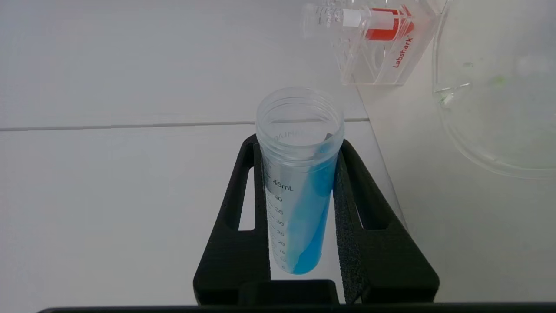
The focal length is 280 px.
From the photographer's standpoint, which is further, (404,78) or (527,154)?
(404,78)

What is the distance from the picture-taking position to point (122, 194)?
1.103 ft

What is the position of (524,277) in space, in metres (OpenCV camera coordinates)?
(0.186, 0.092, 0.207)

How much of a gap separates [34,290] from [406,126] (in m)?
0.44

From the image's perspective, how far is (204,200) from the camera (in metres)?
0.34

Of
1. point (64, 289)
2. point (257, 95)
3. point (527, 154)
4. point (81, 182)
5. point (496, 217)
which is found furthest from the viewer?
point (257, 95)

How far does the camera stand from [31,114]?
0.38 meters

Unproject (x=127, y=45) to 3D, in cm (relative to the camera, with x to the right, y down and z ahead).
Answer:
(-24.4, -17.9, 45.7)

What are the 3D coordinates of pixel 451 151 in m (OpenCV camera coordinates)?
(0.176, -0.003, 0.278)

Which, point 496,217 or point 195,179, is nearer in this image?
point 496,217

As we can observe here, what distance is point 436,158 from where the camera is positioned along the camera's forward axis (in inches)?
11.89

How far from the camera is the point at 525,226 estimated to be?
204 mm

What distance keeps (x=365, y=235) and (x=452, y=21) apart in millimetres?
271

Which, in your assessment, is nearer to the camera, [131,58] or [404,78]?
[404,78]

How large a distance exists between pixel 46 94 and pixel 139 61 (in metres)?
0.14

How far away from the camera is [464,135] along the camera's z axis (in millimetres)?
260

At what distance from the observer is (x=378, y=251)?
0.07 meters

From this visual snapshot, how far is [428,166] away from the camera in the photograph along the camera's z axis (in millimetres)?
316

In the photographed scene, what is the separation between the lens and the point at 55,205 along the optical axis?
1.062ft

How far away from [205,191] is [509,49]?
12.62 inches

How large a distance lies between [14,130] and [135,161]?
171mm

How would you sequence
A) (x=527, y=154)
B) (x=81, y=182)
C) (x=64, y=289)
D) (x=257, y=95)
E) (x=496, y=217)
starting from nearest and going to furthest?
1. (x=527, y=154)
2. (x=496, y=217)
3. (x=64, y=289)
4. (x=81, y=182)
5. (x=257, y=95)

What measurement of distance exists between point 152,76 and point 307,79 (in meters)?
0.24
